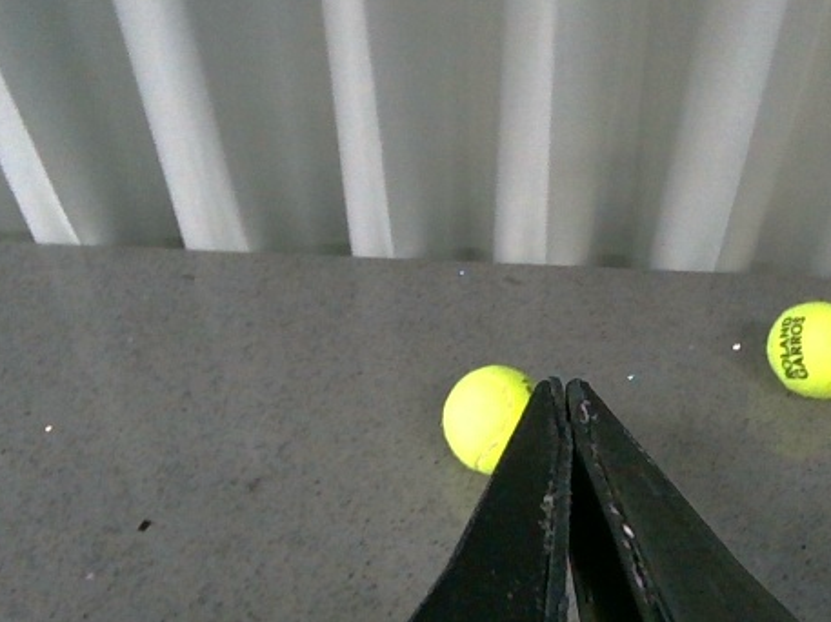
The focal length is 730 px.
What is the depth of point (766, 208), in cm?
63.1
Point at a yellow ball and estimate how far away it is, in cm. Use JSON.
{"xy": [819, 344], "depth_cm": 50.2}
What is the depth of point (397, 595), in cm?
39.9
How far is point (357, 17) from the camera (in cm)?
53.1
